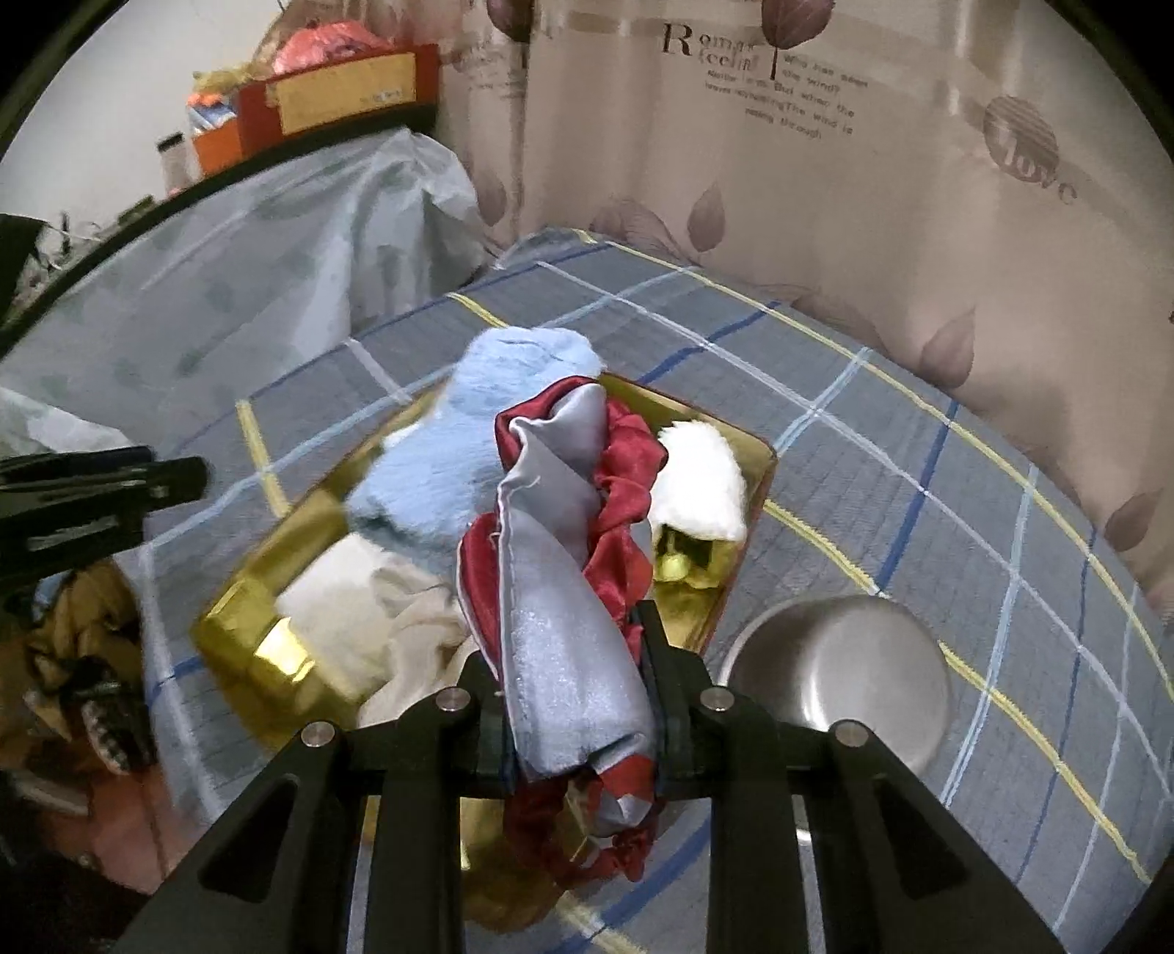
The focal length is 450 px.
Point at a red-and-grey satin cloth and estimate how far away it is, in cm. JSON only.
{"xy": [556, 568], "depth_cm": 8.5}
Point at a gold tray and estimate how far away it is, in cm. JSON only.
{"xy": [266, 677], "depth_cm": 16.6}
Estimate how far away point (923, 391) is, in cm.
32.8
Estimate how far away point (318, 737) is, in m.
0.061
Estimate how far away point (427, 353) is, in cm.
33.3
